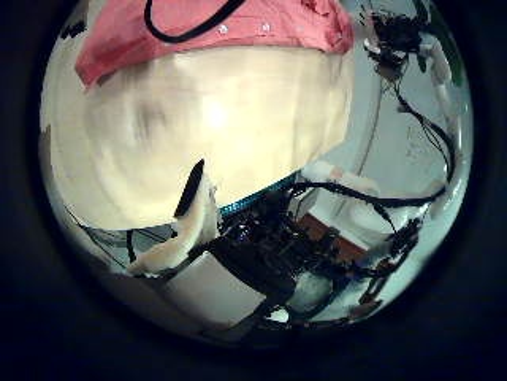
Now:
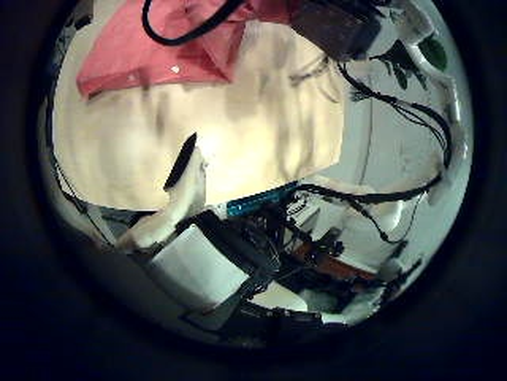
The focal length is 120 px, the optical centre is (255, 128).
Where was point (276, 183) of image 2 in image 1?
[273, 181]
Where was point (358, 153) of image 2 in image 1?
[364, 130]
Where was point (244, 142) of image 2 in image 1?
[228, 147]
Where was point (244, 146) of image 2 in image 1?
[228, 153]
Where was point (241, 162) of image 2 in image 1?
[227, 171]
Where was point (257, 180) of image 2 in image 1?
[250, 183]
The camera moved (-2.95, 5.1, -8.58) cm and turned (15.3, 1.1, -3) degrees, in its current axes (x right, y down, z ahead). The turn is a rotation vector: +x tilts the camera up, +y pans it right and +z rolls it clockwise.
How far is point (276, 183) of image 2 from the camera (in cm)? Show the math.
In image 1: (273, 181)
Lens distortion: small
Without the rotation = (273, 181) rotated by (-15.3, -1.1, 3) degrees = (269, 226)
Disparity in y = 226 − 183 = 43 px
Pixels from centre = 226 − 128 = 98 px
Depth = (focal length × move down − pixels from centre × move ahead) / disparity = (120 × 5.1 − 98 × (-8.58)) / 43 = (612 − (-840.84)) / 43 = 1452.84 / 43 = 33.8 cm
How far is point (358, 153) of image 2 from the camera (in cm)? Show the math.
In image 1: (364, 130)
Lens distortion: too large to triangulate
Estimated depth ≈ 87.9 cm
